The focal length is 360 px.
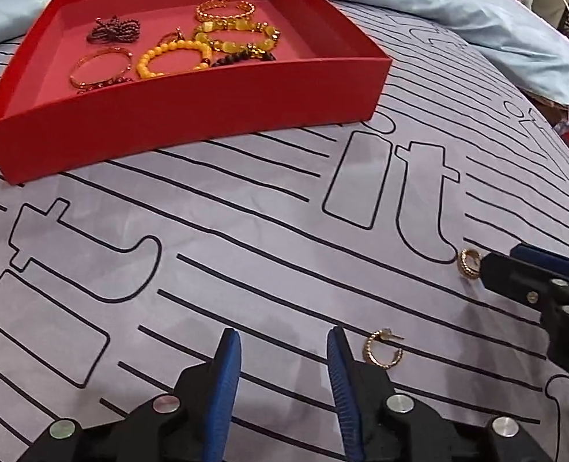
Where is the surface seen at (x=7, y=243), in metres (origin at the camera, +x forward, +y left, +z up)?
(0.150, 0.150, -0.005)

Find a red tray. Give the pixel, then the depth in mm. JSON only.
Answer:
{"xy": [190, 124], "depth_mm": 186}

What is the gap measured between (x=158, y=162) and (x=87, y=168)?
4.4cm

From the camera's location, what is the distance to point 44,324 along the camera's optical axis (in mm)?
132

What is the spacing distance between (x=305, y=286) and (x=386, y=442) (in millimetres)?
96

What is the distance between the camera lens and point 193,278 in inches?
6.10

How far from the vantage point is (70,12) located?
27.0cm

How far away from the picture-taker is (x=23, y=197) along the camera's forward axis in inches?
6.55

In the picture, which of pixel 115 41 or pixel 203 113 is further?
pixel 115 41

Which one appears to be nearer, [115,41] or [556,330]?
[556,330]

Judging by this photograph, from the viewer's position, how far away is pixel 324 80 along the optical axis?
0.617ft

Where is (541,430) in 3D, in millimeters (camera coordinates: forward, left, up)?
(127, -135, -102)

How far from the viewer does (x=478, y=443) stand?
0.210 ft

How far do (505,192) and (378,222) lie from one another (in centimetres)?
11.2

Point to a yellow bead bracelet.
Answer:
(167, 58)

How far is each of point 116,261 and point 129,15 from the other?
0.972 ft

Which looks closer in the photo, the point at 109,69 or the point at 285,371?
the point at 285,371

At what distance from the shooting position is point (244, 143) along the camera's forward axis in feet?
0.666

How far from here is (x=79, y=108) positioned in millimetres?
149
